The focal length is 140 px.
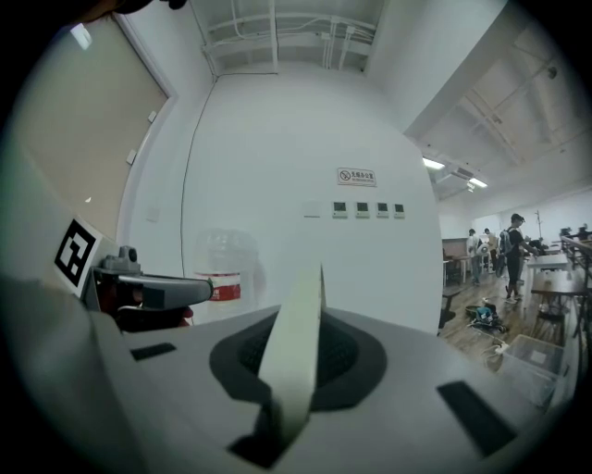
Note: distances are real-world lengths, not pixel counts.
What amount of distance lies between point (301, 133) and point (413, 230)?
95.6 centimetres

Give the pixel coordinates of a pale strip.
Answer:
(296,332)

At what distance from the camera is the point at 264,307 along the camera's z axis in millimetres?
655

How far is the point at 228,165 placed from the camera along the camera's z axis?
0.747m

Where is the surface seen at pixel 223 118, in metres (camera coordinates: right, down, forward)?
(-0.586, -0.916, 0.800)

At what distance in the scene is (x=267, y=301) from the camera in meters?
0.661

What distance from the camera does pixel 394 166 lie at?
2.591 ft

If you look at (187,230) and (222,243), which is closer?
(222,243)

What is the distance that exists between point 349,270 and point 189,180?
1.110 m

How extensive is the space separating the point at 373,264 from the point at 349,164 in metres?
0.608

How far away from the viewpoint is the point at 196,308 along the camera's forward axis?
0.591 m

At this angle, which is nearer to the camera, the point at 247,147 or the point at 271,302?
the point at 271,302

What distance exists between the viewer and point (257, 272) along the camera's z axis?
0.677 m

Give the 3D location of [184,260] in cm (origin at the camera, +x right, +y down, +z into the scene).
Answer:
(-66.2, 13.7, 66.4)

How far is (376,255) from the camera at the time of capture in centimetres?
71.1

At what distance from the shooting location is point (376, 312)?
0.670 meters

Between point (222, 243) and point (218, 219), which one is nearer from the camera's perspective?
point (222, 243)

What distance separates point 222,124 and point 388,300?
5.321 feet
